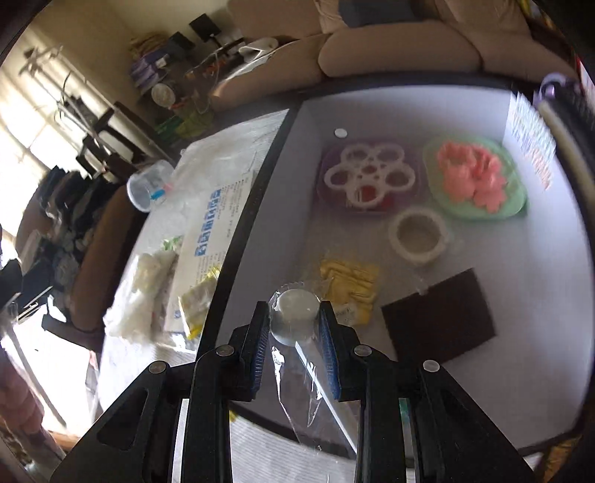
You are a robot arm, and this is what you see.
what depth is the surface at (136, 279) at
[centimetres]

roughly 32.8 centimetres

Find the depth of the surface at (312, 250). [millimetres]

roughly 257 millimetres

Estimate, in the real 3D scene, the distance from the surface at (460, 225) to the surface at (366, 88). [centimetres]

roughly 18.2 centimetres

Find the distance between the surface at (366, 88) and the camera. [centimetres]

roughly 20.4 centimetres

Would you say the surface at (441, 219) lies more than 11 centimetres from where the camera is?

yes

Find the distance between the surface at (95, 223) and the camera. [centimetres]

roughly 72.6 centimetres

